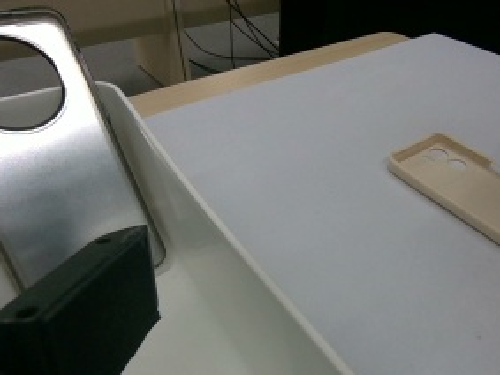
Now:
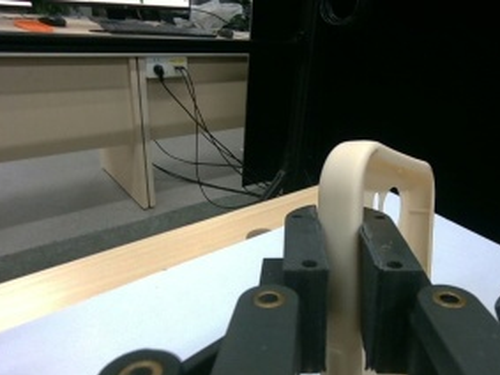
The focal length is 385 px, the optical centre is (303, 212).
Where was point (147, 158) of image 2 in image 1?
[182, 44]
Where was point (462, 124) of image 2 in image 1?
out of view
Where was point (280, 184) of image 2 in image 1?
hidden
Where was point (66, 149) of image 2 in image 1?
[104, 38]
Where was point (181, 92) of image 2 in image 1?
out of view
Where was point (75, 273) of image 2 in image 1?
[147, 99]
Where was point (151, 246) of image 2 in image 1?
[212, 81]
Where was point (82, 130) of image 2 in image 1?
[116, 16]
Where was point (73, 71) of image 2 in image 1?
out of view
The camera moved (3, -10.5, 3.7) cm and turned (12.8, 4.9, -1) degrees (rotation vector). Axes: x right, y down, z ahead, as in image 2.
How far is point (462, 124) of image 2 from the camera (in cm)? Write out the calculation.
Match in image 1: out of view, so can't triangulate
Depth by eye ≈ 111.8 cm
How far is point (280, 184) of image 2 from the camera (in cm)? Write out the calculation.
Match in image 1: hidden, so can't triangulate
Depth by eye ≈ 160.3 cm
